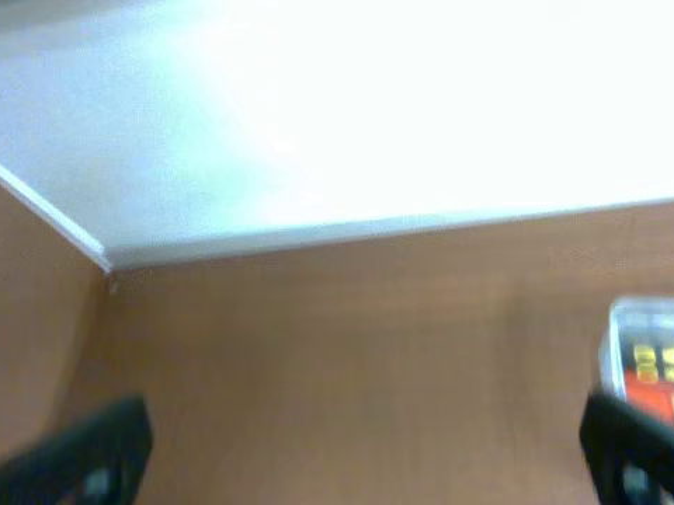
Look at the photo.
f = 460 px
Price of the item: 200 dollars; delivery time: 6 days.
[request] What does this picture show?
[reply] A blurry view of a brown surface beside a bright white area, with dark gripper fingers at the bottom corners and part of a clear-edged item with red and yellow on it at the right.
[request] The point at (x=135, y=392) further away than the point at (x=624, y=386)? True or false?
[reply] True.
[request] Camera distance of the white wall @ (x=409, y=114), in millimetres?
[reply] 505
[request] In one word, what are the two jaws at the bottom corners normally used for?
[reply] Gripping
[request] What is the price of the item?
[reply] 200 dollars
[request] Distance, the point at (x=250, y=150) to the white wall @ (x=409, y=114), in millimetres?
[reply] 195
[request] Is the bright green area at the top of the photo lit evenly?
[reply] The bright area at the top is white, not green.
